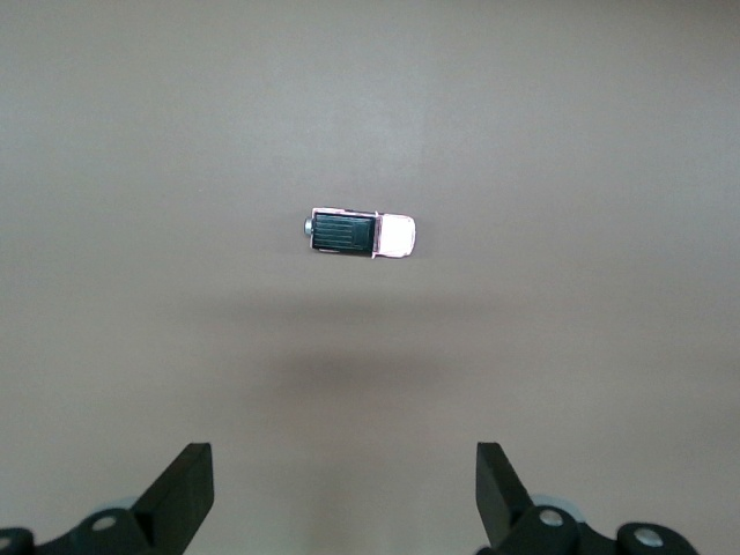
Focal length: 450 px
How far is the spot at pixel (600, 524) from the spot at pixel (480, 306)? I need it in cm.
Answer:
36.8 cm
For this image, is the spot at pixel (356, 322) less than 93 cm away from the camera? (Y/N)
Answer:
Y
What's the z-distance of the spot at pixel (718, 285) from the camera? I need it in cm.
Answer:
57.4 cm
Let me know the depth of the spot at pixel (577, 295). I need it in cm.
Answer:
57.5 cm
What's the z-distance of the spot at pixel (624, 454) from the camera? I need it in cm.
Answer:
61.6 cm
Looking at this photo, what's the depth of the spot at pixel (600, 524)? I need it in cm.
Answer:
63.4 cm
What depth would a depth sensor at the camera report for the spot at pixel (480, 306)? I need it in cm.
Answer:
58.0 cm
